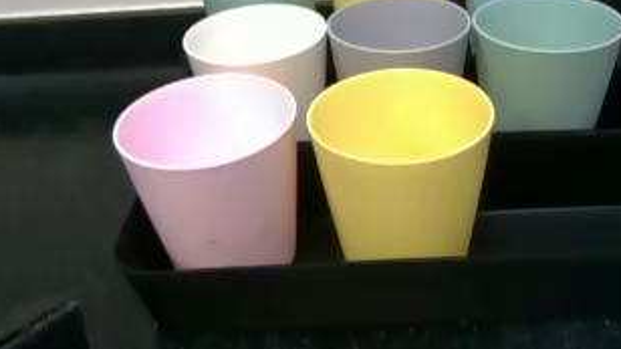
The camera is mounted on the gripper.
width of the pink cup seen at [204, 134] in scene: 0.07 meters.
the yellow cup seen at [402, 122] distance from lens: 0.30 meters.
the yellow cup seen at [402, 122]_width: 0.06 meters.
